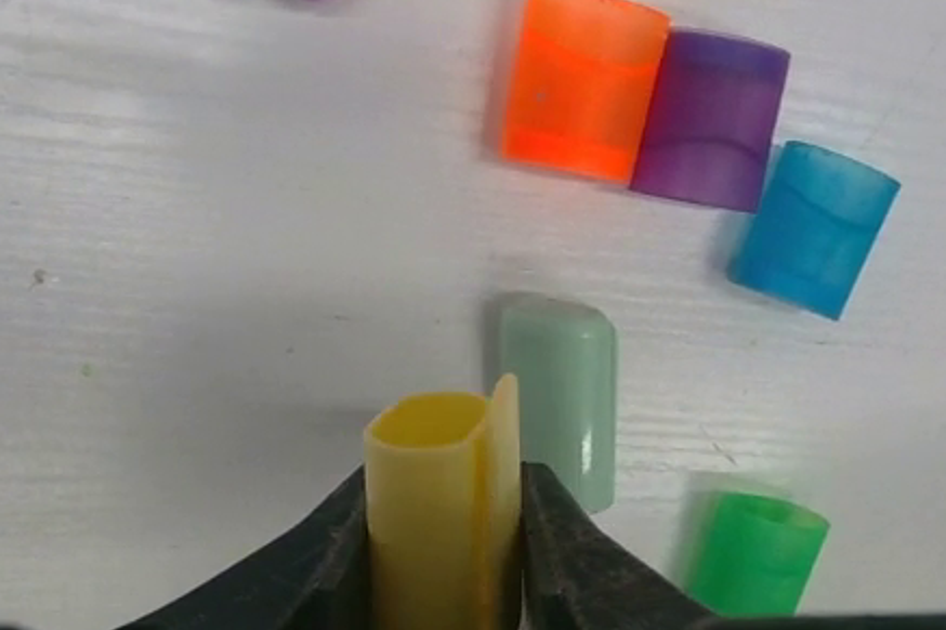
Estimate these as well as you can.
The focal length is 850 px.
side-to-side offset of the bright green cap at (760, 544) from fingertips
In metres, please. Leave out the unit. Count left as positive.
-0.07
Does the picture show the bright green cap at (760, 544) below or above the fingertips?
below
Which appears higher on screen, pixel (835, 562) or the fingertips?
the fingertips
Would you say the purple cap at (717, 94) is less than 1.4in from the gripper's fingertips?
no
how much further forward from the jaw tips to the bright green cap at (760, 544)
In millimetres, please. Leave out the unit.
7
